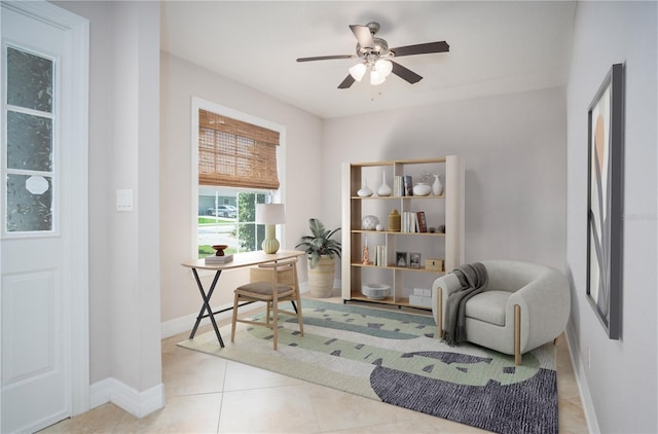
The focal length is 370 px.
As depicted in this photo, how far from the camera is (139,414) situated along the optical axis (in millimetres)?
2156

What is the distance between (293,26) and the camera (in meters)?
2.96

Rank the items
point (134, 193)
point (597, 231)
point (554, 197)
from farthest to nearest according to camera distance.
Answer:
point (554, 197), point (134, 193), point (597, 231)

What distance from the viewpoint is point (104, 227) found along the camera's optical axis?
232cm

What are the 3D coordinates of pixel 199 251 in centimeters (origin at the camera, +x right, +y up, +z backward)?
(-141, -38, -404)

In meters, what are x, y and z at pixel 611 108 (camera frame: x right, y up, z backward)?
(1.09, 0.42, -1.43)

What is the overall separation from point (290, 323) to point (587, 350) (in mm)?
2573

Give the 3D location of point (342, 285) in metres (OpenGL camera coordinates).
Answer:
(0.18, -0.89, -4.82)

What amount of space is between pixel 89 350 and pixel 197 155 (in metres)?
2.12

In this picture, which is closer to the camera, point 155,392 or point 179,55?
point 155,392

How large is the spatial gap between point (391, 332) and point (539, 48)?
9.67 feet

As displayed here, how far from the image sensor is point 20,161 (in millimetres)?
2000

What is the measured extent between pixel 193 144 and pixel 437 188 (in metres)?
2.74

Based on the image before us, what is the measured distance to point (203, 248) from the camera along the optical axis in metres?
4.05

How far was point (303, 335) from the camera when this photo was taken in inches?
137

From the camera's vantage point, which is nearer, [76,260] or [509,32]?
[76,260]

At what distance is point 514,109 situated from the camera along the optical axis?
14.7ft

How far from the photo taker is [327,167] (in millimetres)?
5785

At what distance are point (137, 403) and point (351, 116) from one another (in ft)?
14.9

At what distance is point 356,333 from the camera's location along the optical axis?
3568 mm

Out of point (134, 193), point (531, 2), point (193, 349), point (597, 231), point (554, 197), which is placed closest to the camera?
point (597, 231)

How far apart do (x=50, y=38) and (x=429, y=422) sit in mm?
3061

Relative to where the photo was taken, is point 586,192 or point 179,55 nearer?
point 586,192
